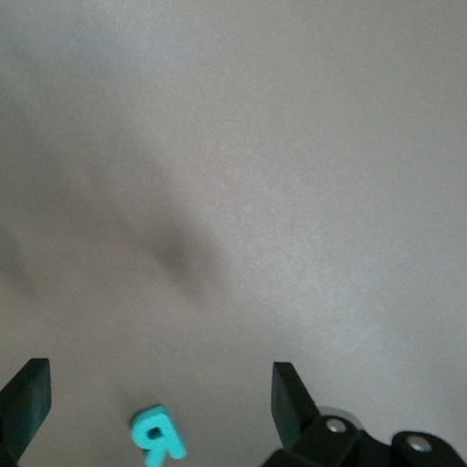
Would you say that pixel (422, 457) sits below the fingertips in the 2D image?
Yes.

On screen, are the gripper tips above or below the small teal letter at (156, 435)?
Above.

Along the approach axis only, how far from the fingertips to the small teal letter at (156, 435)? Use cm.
5.8 cm.

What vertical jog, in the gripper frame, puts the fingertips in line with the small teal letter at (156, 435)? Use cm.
Down by 6.3 cm.

